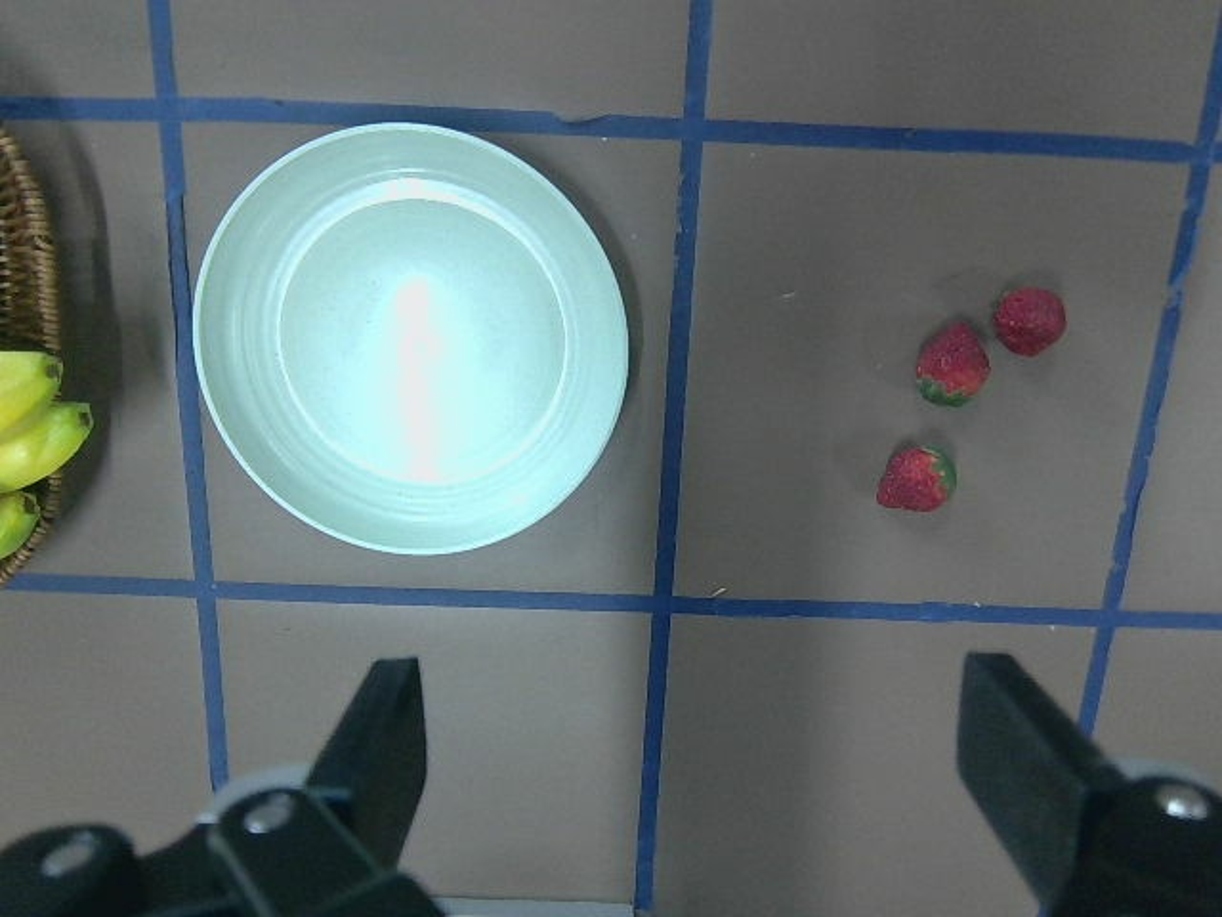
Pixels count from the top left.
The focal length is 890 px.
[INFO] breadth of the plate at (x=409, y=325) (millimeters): 196
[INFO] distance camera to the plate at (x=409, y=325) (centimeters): 42.2
